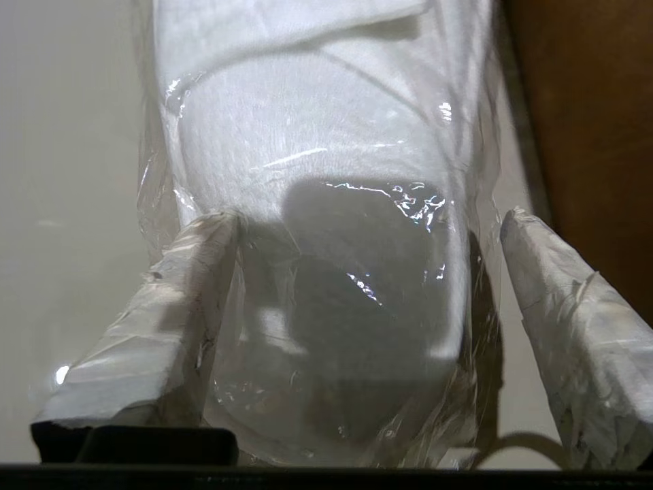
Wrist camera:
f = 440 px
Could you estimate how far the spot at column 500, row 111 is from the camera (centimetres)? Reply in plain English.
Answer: Measured from the camera, the spot at column 500, row 111 is 16.1 cm away.
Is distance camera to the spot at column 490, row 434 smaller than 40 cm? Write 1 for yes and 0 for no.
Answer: 1
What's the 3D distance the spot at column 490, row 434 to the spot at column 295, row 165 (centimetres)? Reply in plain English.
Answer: Straight-line distance, the spot at column 490, row 434 to the spot at column 295, row 165: 11.3 cm.
